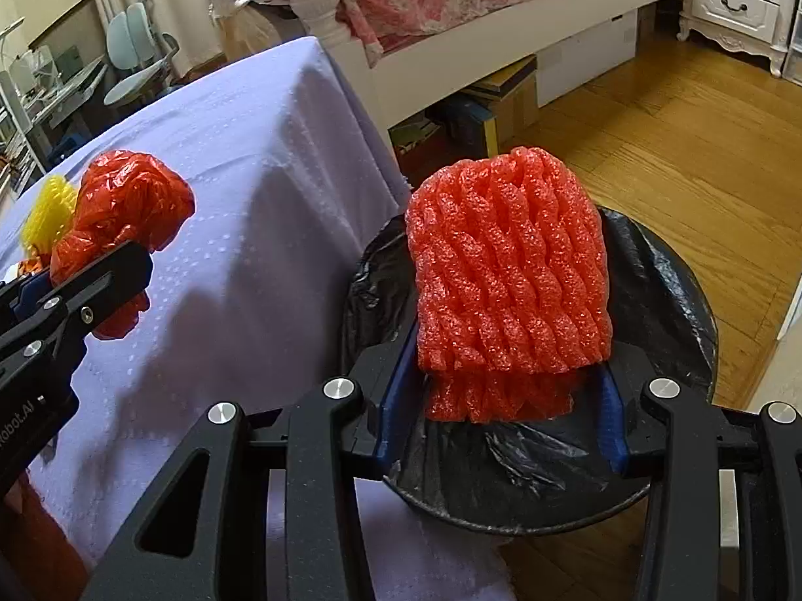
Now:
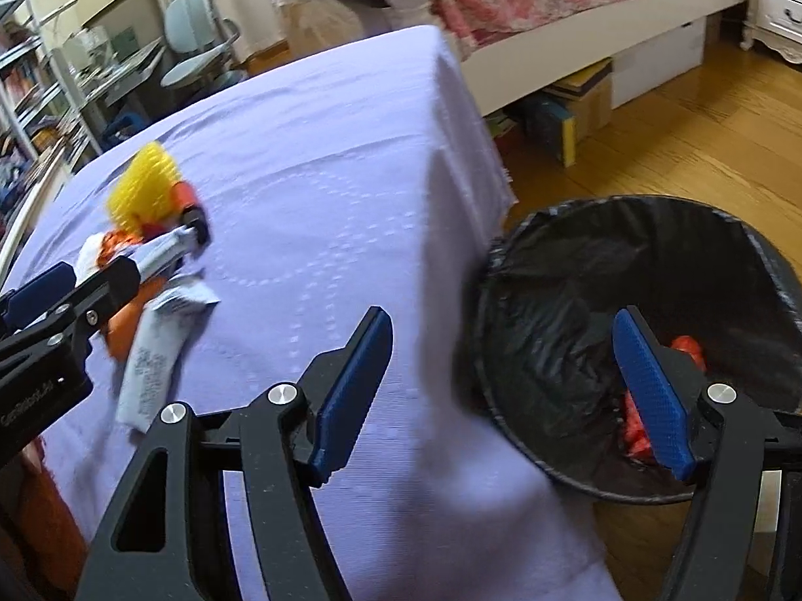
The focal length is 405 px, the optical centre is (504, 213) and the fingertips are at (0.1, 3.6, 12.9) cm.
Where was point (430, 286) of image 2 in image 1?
[248, 307]
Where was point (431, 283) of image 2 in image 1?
[250, 305]
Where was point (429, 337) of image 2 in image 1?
[248, 363]
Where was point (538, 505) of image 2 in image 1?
[387, 531]
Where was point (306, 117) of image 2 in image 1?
[184, 140]
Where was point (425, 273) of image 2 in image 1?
[233, 296]
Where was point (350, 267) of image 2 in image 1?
[175, 291]
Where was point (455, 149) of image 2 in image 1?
[316, 163]
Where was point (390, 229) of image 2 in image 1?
[207, 253]
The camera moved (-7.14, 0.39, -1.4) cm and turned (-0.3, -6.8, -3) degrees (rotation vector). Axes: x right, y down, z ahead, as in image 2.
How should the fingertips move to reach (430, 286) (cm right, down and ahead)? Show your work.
Same point in image 1: (248, 307)
Lens distortion: too large to triangulate
Estimated depth ≈ 17.6 cm
Right of the camera ≈ -3.3 cm
Down from the camera ≈ 3.3 cm
Offset = (right, down, depth) - fingertips = (-3.3, 3.3, 17.6) - (0.1, 3.6, 12.9) = (-3.4, -0.3, 4.7) cm
If I closed now, would that point be between the fingertips? no
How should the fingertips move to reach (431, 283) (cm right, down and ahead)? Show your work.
Same point in image 1: (250, 305)
Lens distortion: too large to triangulate
Estimated depth ≈ 17.7 cm
Right of the camera ≈ -3.3 cm
Down from the camera ≈ 3.2 cm
Offset = (right, down, depth) - fingertips = (-3.3, 3.2, 17.7) - (0.1, 3.6, 12.9) = (-3.4, -0.4, 4.8) cm
If I closed now, would that point be between the fingertips? no
